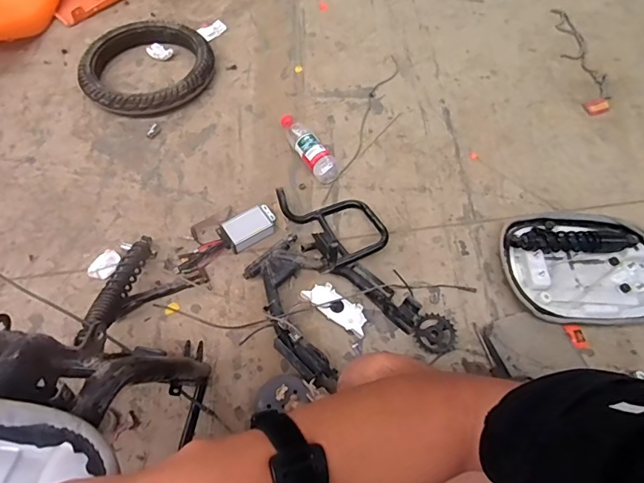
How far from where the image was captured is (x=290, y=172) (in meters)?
1.123

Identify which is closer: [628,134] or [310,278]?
[310,278]

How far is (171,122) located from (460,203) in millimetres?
783

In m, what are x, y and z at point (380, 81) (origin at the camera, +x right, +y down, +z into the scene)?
(0.170, -0.465, 1.293)

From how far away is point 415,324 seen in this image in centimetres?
89.4

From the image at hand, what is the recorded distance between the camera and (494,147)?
118.7 cm

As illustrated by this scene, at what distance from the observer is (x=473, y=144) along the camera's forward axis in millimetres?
1188

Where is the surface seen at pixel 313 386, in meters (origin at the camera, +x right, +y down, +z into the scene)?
(-0.015, 0.264, 0.806)

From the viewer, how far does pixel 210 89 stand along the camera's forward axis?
1.247 m

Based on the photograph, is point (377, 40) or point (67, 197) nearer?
point (67, 197)

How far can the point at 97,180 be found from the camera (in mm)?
1077

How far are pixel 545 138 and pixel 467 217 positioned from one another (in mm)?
365

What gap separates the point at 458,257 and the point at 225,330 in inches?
21.37

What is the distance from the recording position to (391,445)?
0.296 metres

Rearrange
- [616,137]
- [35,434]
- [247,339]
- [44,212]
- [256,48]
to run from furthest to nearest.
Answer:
[256,48] → [616,137] → [44,212] → [247,339] → [35,434]

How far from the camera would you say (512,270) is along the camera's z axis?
38.57 inches

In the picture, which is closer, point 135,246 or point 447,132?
point 135,246

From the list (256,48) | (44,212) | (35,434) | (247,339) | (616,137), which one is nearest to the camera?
(35,434)

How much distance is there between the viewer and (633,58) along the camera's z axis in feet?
4.313

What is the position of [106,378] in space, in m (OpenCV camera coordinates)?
(-0.216, 0.137, 0.437)

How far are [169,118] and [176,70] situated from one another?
7.67 inches

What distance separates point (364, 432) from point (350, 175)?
890 millimetres

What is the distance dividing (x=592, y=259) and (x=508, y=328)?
281 mm
